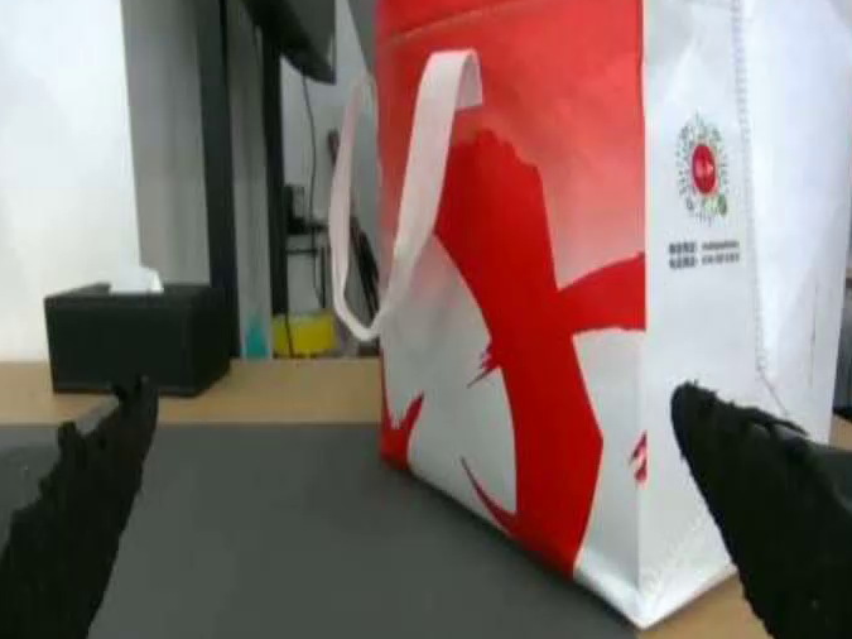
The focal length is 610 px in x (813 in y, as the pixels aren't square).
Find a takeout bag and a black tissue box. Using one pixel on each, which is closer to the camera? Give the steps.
Takeout bag: pixel (620, 123), depth ≈ 32.2 cm
Black tissue box: pixel (165, 337), depth ≈ 74.4 cm
Compare the depths: 32.2 < 74.4
Answer: takeout bag
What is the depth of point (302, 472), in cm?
55.9
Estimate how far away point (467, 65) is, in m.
0.33
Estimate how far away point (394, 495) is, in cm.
51.6
